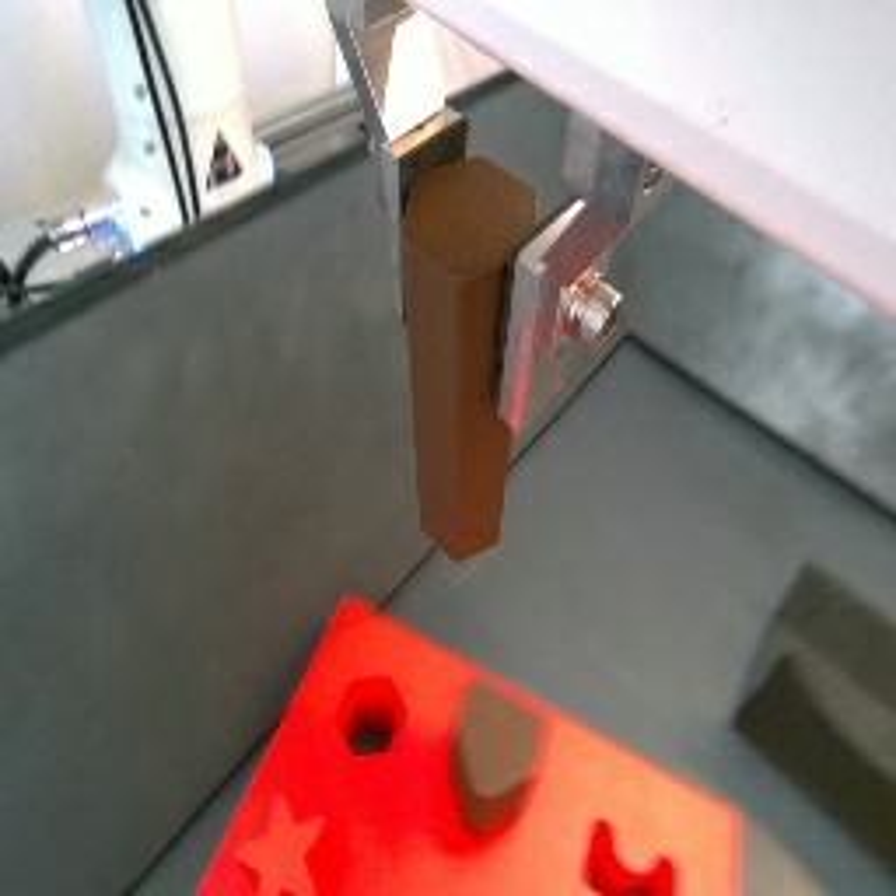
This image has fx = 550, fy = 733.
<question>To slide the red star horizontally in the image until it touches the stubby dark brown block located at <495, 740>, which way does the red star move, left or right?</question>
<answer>right</answer>
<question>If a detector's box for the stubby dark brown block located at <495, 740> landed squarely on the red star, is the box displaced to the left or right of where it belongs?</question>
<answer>left</answer>
